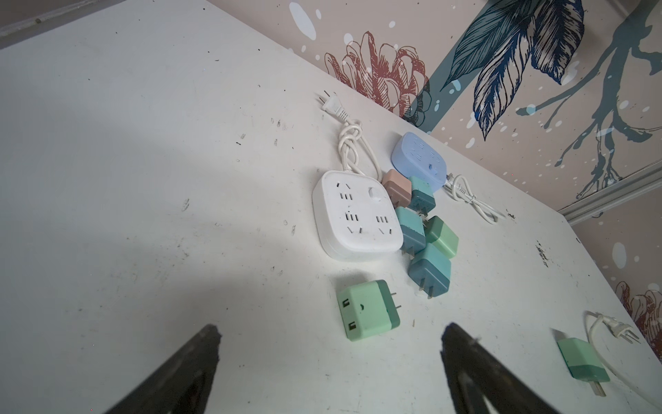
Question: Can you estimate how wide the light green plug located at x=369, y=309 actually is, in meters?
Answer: 0.049

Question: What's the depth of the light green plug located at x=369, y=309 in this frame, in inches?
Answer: 8.0

